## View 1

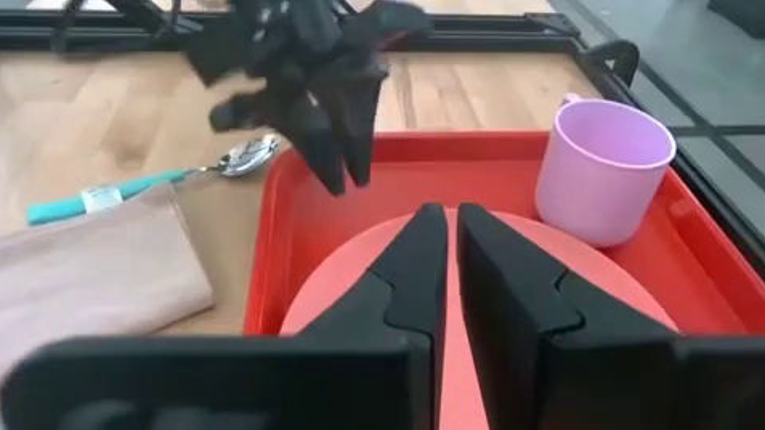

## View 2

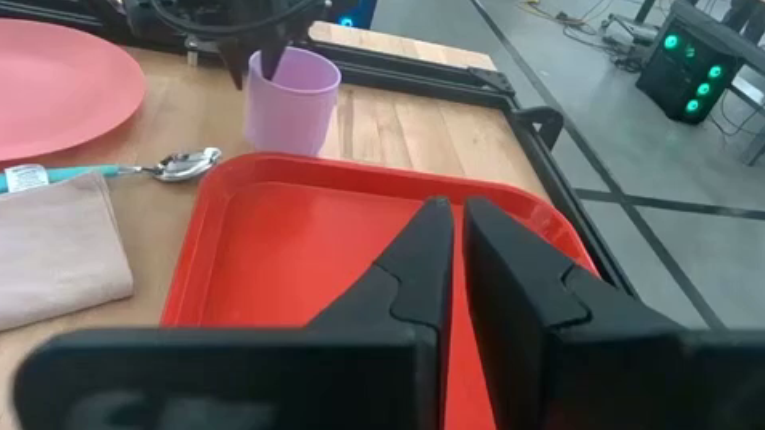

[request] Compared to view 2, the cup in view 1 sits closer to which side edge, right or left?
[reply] right
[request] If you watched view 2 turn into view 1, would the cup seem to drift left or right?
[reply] right
